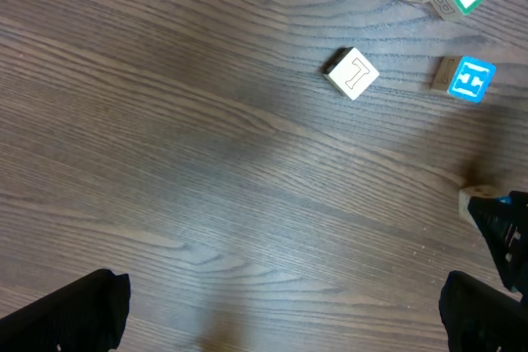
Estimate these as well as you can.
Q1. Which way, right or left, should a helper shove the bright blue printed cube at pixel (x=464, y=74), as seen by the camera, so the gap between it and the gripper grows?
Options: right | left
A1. right

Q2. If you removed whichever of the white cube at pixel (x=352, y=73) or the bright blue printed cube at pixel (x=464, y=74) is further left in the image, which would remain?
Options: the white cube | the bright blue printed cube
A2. the bright blue printed cube

